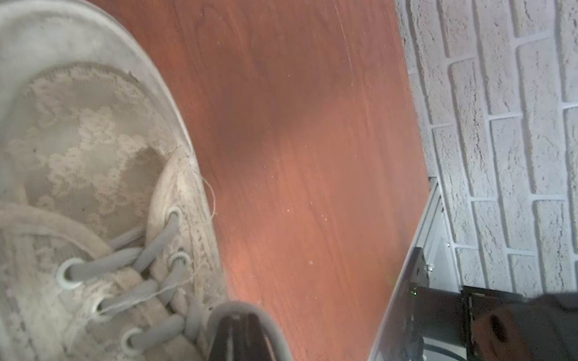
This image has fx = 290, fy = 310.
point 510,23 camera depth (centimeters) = 51
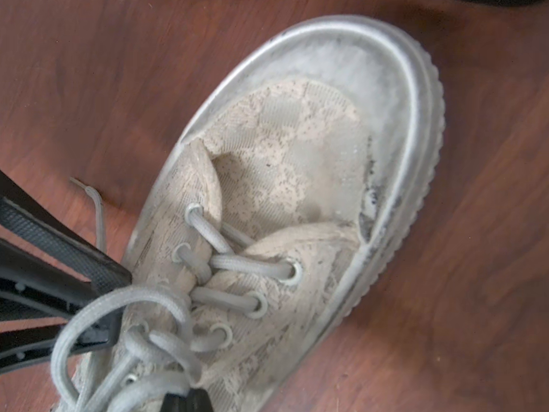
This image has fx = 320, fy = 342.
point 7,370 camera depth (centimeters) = 9
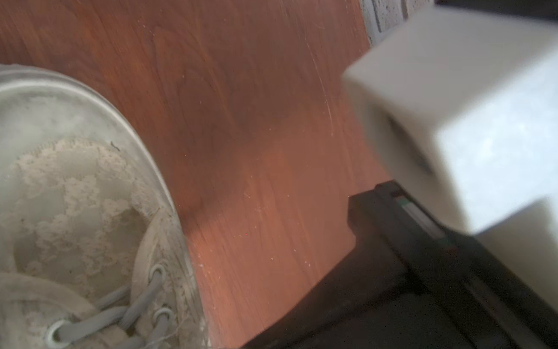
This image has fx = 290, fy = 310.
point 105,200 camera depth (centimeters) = 10
